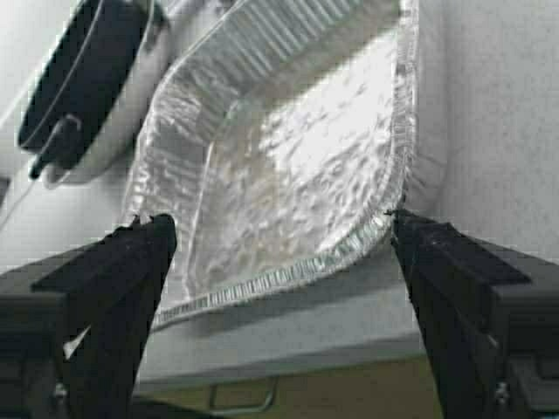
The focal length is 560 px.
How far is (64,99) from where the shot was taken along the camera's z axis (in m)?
0.59

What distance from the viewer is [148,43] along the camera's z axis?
0.61 m

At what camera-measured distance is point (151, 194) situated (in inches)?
16.89

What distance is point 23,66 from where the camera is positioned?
3.240 ft

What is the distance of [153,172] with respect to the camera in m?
0.44

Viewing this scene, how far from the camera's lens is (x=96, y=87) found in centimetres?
60.7

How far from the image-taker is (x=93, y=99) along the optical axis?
61.2 centimetres
